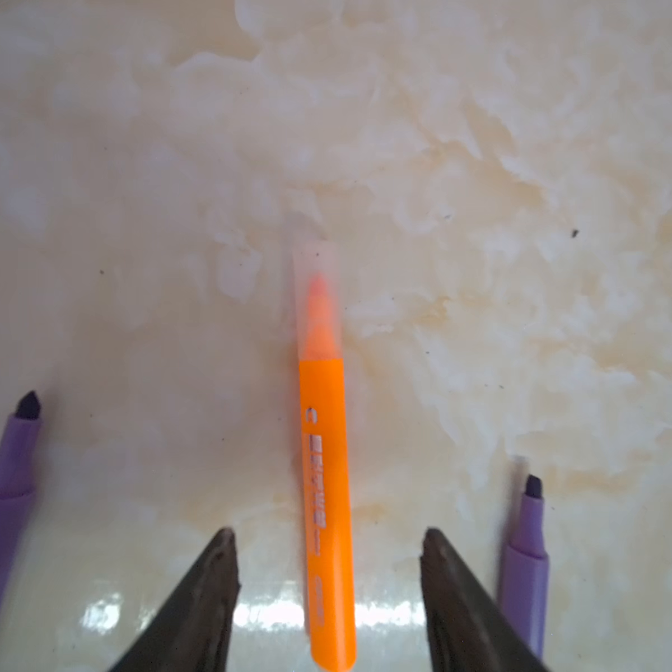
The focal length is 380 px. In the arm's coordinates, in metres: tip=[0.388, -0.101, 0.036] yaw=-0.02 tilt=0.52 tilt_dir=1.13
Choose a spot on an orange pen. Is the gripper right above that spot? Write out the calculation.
Orange pen: pixel (325, 465)
Going straight down, the gripper lands at: (302, 504)
Offset right in the picture ~ 0.007 m
Offset up in the picture ~ 0.011 m
Picture right, in the arm's axes = (cos(yaw), sin(yaw)) = (cos(-0.02), sin(-0.02)) = (1.000, -0.020)
Picture up, in the arm's axes = (-sin(yaw), cos(yaw)) = (0.020, 1.000)
Move = offset right * picture right + offset up * picture up = 0.007 * (1.000, -0.020) + 0.011 * (0.020, 1.000) = (0.007, 0.011) m
New position = tip + move = (0.388, -0.101) + (0.007, 0.011) = (0.395, -0.090) m
Length of the move = sqrt(0.007**2 + 0.011**2) = 0.013 m
Lined up (within 0.02 m)? 0.013 < 0.02, so yes
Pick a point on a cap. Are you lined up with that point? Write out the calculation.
Cap: pixel (314, 279)
Going straight down, the gripper lands at: (302, 504)
Offset right in the picture ~ 0.006 m
Offset up in the picture ~ 0.069 m
Picture right, in the arm's axes = (cos(yaw), sin(yaw)) = (cos(-0.02), sin(-0.02)) = (1.000, -0.020)
Picture up, in the arm's axes = (-sin(yaw), cos(yaw)) = (0.020, 1.000)
Move = offset right * picture right + offset up * picture up = 0.006 * (1.000, -0.020) + 0.069 * (0.020, 1.000) = (0.007, 0.069) m
New position = tip + move = (0.388, -0.101) + (0.007, 0.069) = (0.395, -0.032) m
Length of the move = sqrt(0.007**2 + 0.069**2) = 0.069 m
Lined up (within 0.02 m)? 0.069 >= 0.02, so no
